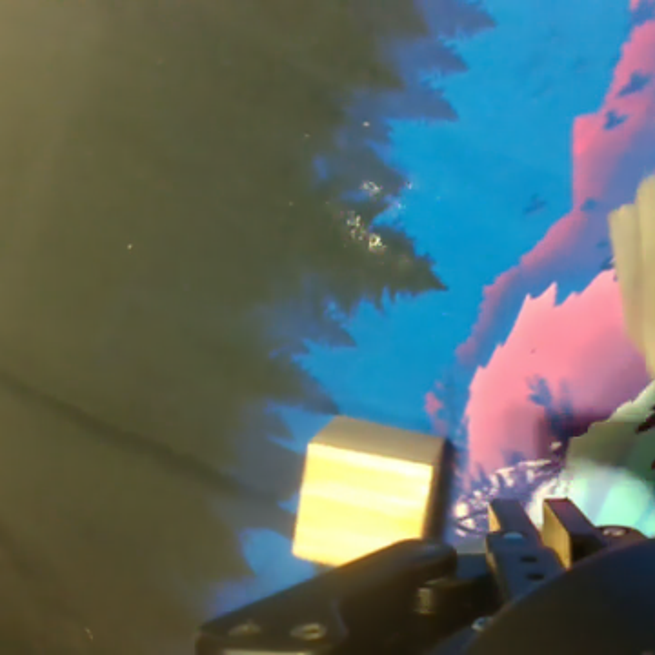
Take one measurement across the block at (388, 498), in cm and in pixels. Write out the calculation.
Physical span ≈ 6.5 cm
Endpoints: (303, 486), (436, 505)
Span in the image = √((436 − 303)² + (505 − 486)²) = 134 px
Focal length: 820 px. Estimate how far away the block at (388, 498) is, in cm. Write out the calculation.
Depth = focal length × physical span ÷ span in the image = 820 × 6.5 ÷ 134 = 39.8 cm
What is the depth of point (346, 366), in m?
0.45
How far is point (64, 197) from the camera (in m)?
0.46
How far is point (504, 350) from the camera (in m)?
0.43
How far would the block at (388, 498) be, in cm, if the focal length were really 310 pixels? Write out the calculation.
Depth = focal length × physical span ÷ span in the image = 310 × 6.5 ÷ 134 = 15.0 cm
